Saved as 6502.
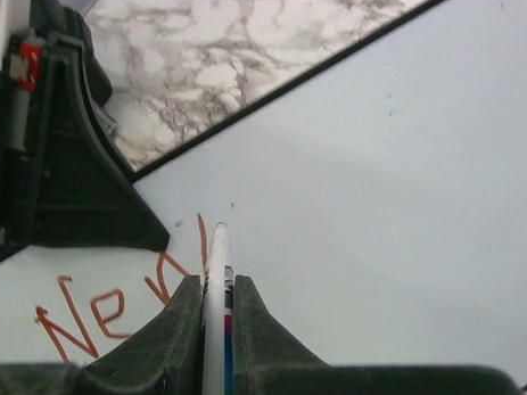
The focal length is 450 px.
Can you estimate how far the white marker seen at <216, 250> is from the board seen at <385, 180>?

About 16.3 cm

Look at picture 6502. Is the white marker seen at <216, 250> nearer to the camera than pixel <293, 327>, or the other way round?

The white marker seen at <216, 250>

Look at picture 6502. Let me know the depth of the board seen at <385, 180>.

About 29.6 cm

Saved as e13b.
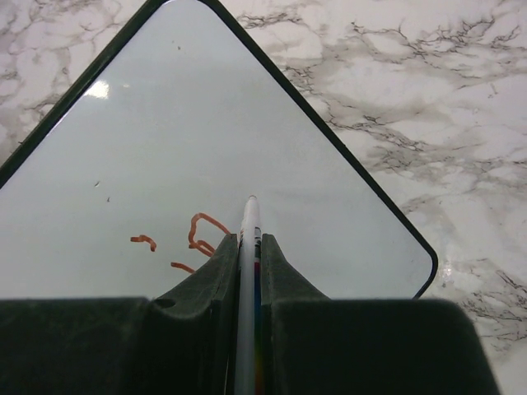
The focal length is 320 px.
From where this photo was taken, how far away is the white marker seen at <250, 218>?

About 16.2 cm

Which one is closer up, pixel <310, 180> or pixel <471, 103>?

Pixel <310, 180>

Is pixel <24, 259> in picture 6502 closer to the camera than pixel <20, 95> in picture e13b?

Yes

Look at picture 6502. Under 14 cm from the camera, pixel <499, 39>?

No

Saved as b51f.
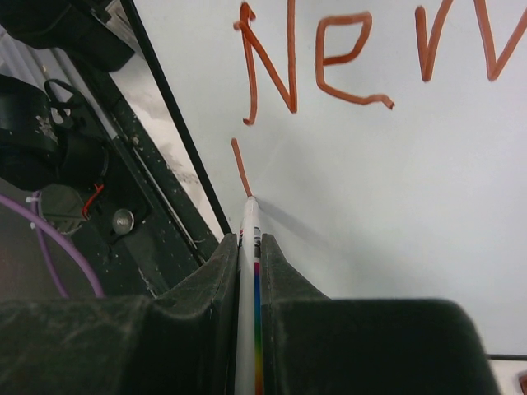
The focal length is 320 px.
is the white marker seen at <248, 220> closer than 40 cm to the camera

Yes

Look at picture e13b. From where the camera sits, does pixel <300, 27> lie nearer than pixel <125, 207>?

No

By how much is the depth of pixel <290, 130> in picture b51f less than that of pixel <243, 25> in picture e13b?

25.2 cm

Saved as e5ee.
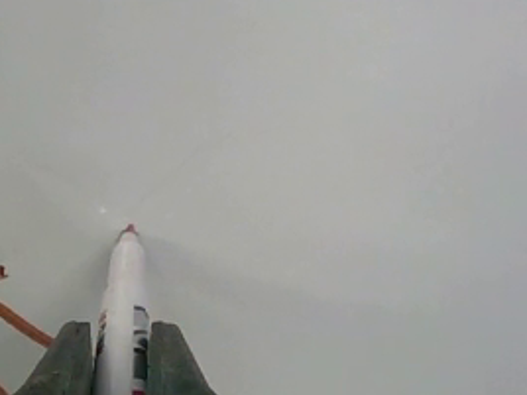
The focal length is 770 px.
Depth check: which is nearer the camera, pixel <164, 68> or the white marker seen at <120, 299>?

The white marker seen at <120, 299>

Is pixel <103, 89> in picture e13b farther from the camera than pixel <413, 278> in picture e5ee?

No

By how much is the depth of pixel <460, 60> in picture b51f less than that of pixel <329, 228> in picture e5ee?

8.3 cm

